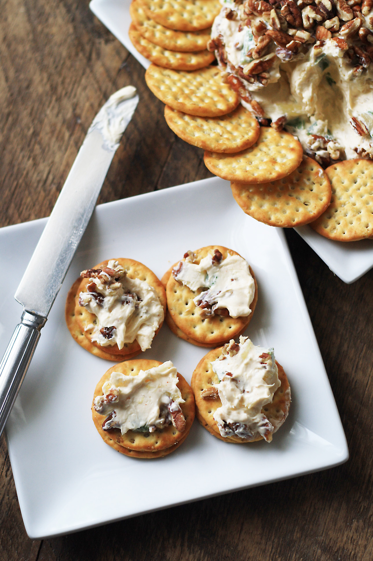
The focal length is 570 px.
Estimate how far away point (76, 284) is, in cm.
36.8
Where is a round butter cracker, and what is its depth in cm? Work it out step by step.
Position in the image: (144, 438)
Edge pixels: (113, 366), (166, 453)
Size in pixels = √((166 - 113)² + (453 - 366)²) = 102 px
Real size ≈ 6.1 cm
Depth = focal length · real size / size in pixels = 570 · 6.1 / 102 = 34.1 cm
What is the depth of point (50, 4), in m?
0.430
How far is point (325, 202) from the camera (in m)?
0.355
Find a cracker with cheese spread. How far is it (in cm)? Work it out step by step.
Position in the image: (241, 393)
Edge pixels: (224, 345), (258, 440)
Size in pixels = √((258 - 224)² + (440 - 345)²) = 101 px
Real size ≈ 5.8 cm
Depth = focal length · real size / size in pixels = 570 · 5.8 / 101 = 32.7 cm
